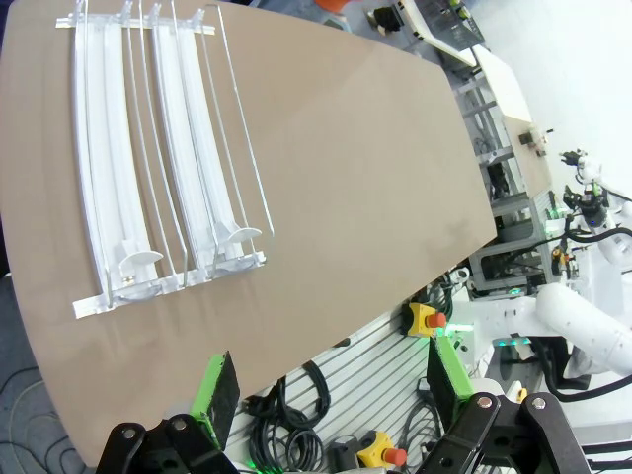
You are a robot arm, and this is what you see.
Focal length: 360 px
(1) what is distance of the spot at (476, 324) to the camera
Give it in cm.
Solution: Maybe 93.8 centimeters.
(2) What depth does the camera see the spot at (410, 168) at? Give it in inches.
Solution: 30.4 inches.
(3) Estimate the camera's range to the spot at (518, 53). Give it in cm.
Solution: Approximately 348.9 centimeters.
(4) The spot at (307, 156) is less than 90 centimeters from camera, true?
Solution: Yes
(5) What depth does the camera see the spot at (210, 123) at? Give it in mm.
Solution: Roughly 447 millimeters.
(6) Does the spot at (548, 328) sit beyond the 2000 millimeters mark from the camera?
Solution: No
